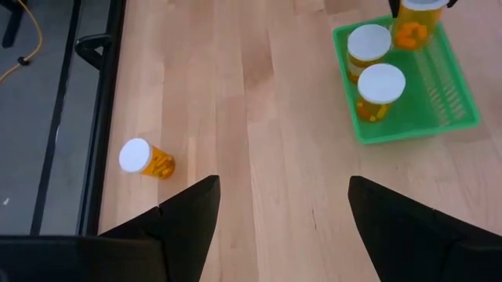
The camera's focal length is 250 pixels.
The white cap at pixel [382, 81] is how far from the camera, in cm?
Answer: About 26.8 cm
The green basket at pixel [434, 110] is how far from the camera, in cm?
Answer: About 30.0 cm
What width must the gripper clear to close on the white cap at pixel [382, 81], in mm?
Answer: About 46 mm
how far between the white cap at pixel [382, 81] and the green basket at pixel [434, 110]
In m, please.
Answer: About 0.091 m
